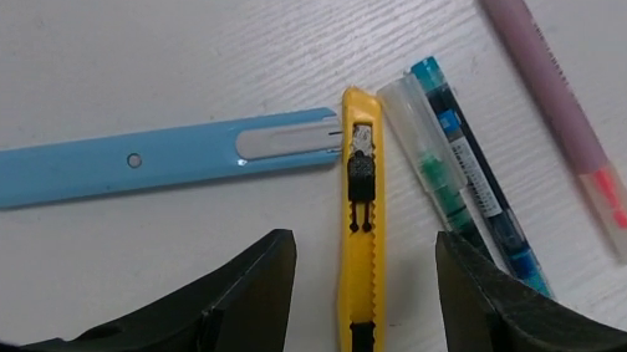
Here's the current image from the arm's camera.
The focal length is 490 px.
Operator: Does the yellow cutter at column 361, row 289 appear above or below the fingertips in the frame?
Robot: Below
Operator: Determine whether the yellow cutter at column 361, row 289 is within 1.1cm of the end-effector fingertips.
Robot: Nope
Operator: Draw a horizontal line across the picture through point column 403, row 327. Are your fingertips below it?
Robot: Nope
